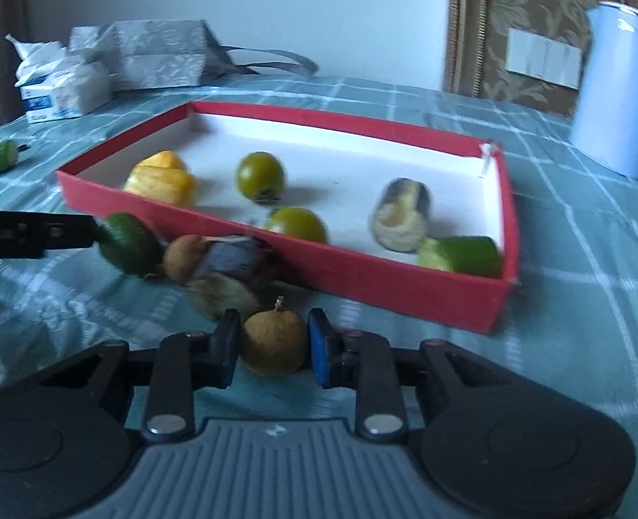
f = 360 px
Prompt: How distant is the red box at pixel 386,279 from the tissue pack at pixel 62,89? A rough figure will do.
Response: About 55 cm

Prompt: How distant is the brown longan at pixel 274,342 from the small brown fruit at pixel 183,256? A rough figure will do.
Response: About 8 cm

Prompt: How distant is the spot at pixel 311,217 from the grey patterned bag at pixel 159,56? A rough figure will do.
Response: About 51 cm

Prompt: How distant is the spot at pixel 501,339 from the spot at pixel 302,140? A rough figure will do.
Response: About 26 cm

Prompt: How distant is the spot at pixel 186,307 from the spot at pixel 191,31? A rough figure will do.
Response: About 51 cm

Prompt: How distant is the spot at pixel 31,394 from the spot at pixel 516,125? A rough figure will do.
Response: About 58 cm

